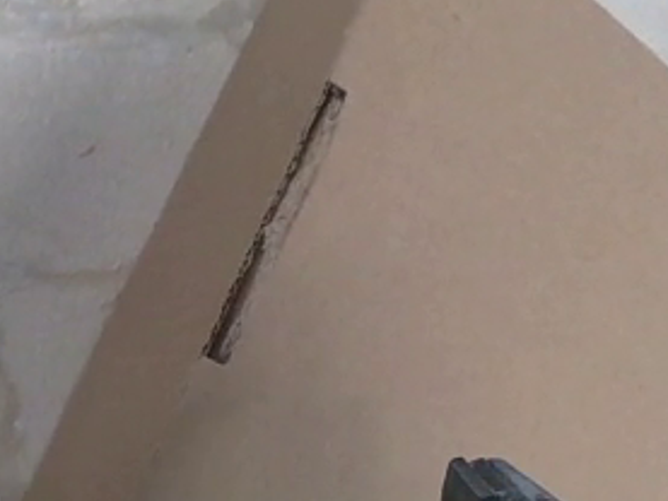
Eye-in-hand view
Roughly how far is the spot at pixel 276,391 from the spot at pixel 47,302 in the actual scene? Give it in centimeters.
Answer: Estimated: 7.0 cm.
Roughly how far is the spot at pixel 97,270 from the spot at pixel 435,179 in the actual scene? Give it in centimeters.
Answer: Estimated: 8.0 cm.
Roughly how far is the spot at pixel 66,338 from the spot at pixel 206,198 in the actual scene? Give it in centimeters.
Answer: Estimated: 4.5 cm.
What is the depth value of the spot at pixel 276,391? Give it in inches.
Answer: I'd estimate 7.3 in.
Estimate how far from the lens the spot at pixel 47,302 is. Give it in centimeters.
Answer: Somewhere near 22.8 cm.
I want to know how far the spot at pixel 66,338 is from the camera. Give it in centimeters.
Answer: Approximately 22.9 cm.
